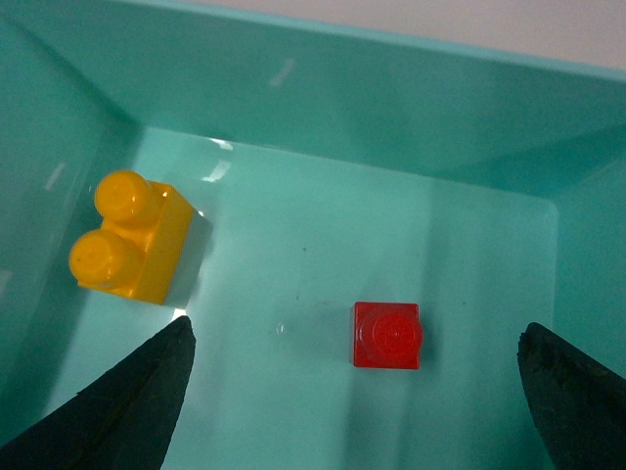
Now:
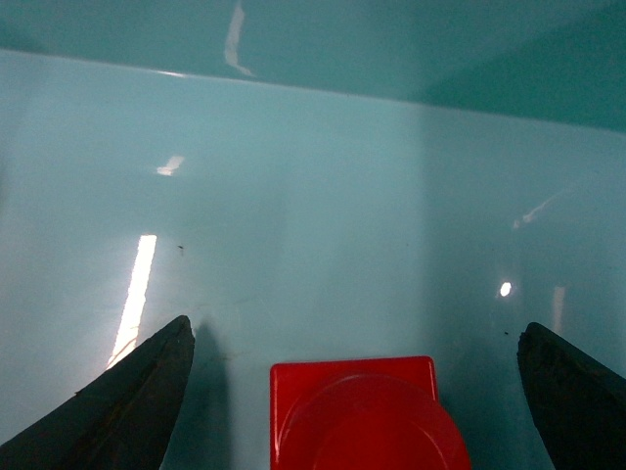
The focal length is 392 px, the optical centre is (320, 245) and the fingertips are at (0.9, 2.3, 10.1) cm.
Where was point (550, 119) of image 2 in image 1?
[505, 190]
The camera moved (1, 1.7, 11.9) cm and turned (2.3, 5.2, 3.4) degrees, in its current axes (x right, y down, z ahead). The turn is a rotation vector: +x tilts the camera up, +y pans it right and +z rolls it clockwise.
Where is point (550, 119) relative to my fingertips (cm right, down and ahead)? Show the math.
In image 1: (505, 190)
Lens distortion: small
With the camera's turn undone = (505, 190) rotated by (-2.3, -5.2, -3.4) degrees = (459, 198)
Shift in x = 459 - 550 = -91 px
Pixels from centre = 459 - 320 = 139 px
Depth = (focal length * move right - pixels from centre * move ahead) / shift = (392 * 1 - 139 * 11.9) / (-91) = (392 - 1654.1) / (-91) = -1262.1 / (-91) = 13.9 cm
Right of the camera = (x - centre x) * depth / focal length = (550 - 320) * 13.9 / 392 = 8.2 cm
Down from the camera = (y - centre y) * depth / focal length = (119 - 245) * 13.9 / 392 = -4.5 cm
From the fingertips = (right, down, depth) - fingertips = (8.2, -4.5, 13.9) - (0.9, 2.3, 10.1) = (7.3, -6.8, 3.8) cm
Between the fingers? no
